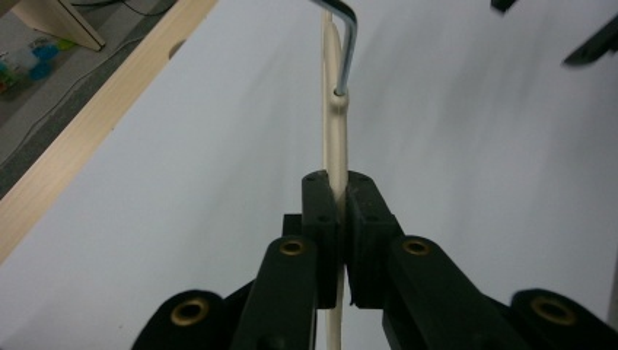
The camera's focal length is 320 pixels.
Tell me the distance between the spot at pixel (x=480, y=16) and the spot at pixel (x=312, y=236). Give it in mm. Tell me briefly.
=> Close to 396 mm.
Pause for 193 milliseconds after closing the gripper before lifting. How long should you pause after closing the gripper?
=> 193 milliseconds
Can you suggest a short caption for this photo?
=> Black gripper over a white tabletop
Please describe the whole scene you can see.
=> Black gripper fingers with brass-coloured rings at their joints are closed around a slim cream object that has a bent metal hook. Below is a white surface with a light wooden edge. Past that edge, at the upper left, there is a grey floor with cables and some colourful items.
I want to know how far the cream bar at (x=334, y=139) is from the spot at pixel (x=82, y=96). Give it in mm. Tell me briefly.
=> That's roughly 1704 mm.
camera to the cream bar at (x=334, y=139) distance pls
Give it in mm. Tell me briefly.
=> Roughly 104 mm from the viewpoint.
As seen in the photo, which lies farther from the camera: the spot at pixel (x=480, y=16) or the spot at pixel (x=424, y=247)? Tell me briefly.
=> Probably the spot at pixel (x=480, y=16).
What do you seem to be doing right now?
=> Gripping a hanger-like object
